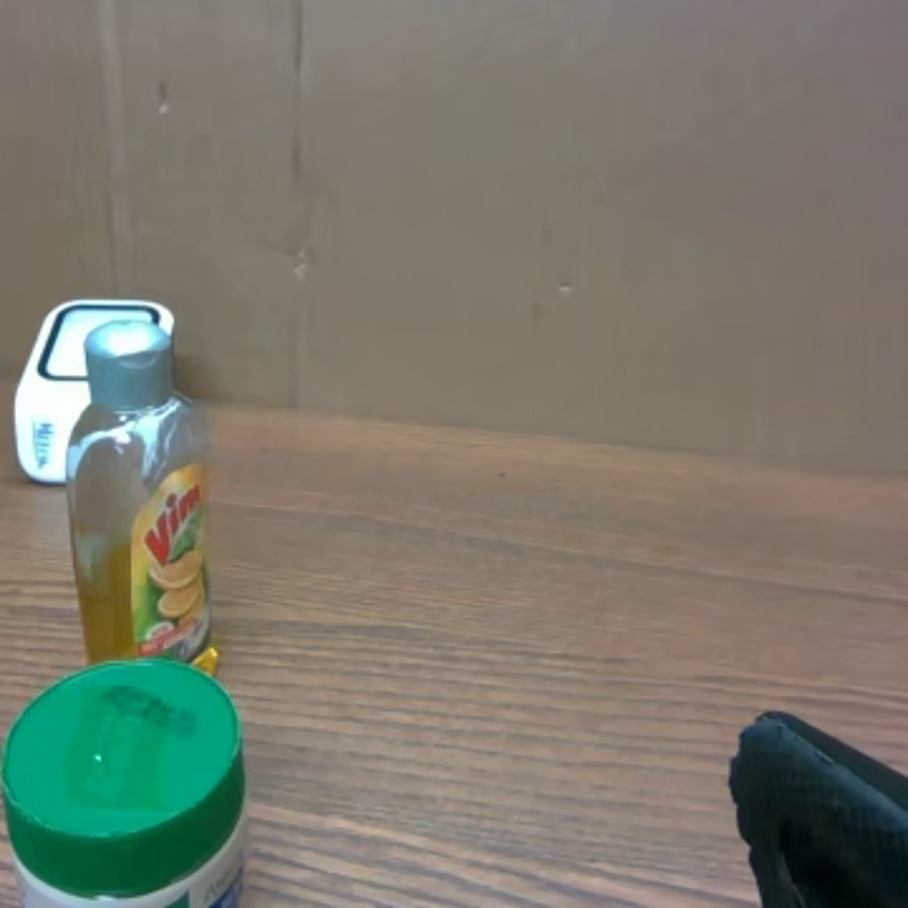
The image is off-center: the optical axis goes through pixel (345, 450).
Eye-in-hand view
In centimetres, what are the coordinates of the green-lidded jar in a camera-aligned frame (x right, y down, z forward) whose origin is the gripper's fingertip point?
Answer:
(-6.0, 5.0, 12.2)
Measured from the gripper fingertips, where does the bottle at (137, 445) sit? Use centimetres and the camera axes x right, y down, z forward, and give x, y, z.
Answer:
(-7.6, -3.7, 20.5)
